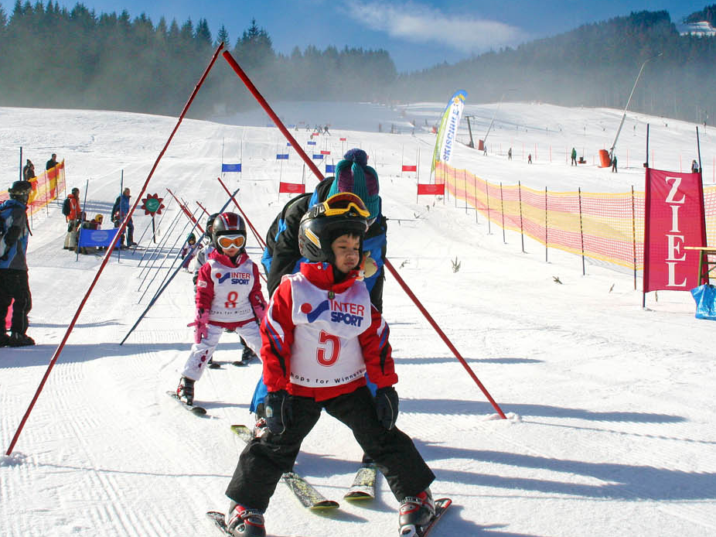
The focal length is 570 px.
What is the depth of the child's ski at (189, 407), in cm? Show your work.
Edges: (165, 392), (207, 416)
Real size ~ 36.2 cm
Size in pixels = sqrt((207 - 165)**2 + (416 - 392)**2) = 48 px
Depth = focal length * real size / size in pixels = 570 * 36.2 / 48 = 429.9 cm
